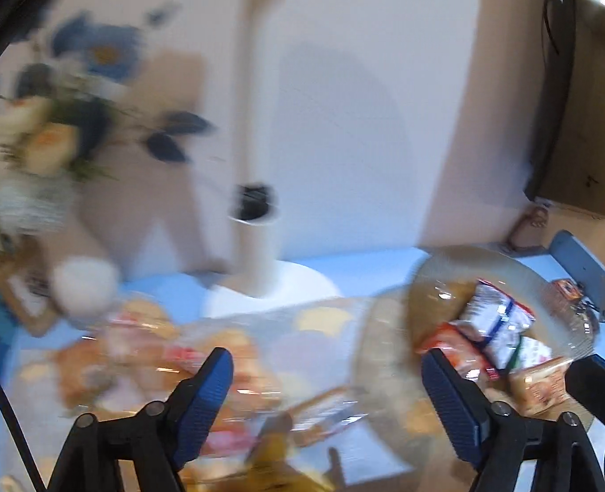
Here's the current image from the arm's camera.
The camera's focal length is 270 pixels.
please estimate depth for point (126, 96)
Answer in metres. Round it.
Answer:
0.17m
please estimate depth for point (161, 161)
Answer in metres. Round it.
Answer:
0.23m
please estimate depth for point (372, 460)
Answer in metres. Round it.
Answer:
0.16m
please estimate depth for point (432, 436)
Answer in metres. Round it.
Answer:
0.17m
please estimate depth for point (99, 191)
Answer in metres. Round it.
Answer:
0.23m
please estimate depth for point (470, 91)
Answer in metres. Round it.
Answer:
0.22m
